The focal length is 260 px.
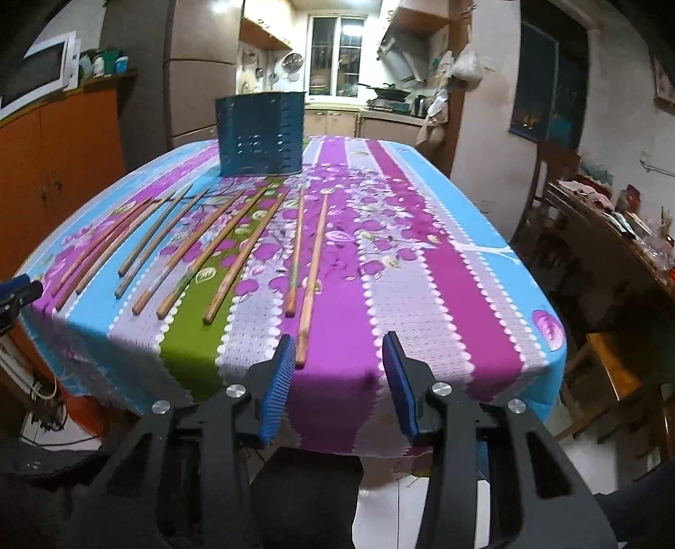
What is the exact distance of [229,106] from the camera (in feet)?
1.02

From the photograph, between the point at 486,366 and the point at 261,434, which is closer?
the point at 261,434

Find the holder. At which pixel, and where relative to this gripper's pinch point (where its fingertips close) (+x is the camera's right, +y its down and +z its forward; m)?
[259,135], offset (-0.126, -0.261, 0.217)

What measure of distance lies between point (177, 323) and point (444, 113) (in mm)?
1704

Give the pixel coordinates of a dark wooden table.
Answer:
(611,253)

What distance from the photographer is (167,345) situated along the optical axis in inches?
5.52

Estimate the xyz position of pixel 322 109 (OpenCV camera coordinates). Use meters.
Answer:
(-0.209, -2.074, 2.673)

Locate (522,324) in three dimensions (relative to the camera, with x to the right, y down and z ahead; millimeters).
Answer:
(154, 38, 176)

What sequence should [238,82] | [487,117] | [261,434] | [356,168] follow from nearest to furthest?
[261,434], [356,168], [487,117], [238,82]

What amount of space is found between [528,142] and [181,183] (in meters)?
1.95

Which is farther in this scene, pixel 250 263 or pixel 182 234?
pixel 182 234

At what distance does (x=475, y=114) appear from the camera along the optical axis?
118.3 centimetres

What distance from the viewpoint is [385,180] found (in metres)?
0.41

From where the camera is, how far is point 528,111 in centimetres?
112.5

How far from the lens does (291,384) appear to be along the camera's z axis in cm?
13.7

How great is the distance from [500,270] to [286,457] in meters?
0.37

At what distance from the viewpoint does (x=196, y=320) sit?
16.0cm

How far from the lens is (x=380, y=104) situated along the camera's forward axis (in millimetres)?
1897

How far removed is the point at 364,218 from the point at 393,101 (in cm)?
222.0
